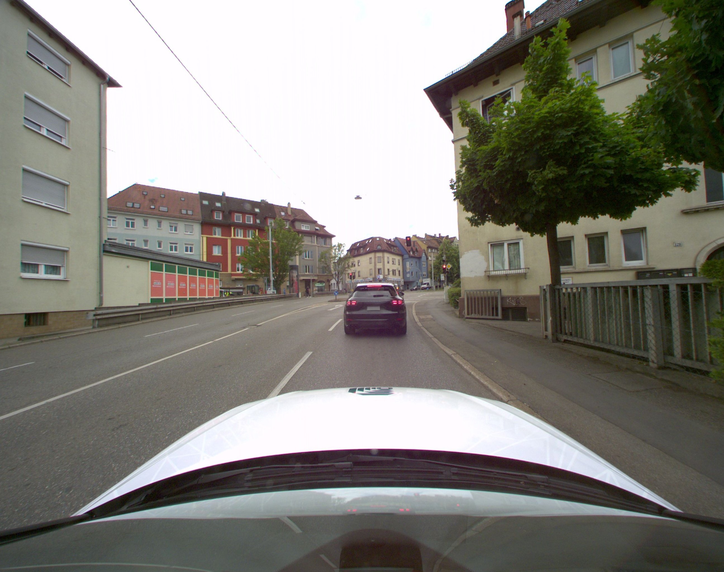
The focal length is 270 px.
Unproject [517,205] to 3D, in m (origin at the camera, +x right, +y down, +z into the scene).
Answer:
(3.07, -1.59, 5.53)

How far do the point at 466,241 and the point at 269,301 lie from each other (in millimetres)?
23288

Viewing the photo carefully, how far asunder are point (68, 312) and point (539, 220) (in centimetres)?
1800

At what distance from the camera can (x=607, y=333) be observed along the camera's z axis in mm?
4588

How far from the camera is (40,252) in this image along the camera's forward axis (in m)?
11.0

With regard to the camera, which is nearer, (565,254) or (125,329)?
(565,254)

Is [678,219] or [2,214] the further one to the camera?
[2,214]

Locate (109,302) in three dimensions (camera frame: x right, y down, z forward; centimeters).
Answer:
(-1309, 89, 1376)

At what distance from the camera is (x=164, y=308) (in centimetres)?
1492

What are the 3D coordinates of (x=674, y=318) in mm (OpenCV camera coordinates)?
(4020, 437, 3538)

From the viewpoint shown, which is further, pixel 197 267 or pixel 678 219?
pixel 197 267

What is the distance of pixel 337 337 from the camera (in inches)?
317

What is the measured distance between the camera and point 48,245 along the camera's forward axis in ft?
36.6

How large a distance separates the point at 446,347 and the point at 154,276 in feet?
59.8

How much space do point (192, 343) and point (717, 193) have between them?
57.6 ft

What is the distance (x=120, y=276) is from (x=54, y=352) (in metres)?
8.78

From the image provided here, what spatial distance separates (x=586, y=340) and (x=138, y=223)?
2246 inches

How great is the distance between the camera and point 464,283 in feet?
36.9

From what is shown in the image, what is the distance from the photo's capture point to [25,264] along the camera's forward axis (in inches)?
413

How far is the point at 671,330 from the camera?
3.53 metres

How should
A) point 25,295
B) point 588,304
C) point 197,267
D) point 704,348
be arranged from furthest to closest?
point 197,267, point 25,295, point 588,304, point 704,348

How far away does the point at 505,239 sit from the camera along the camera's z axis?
10351mm

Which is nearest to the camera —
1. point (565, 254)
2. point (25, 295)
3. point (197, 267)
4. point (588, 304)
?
point (588, 304)
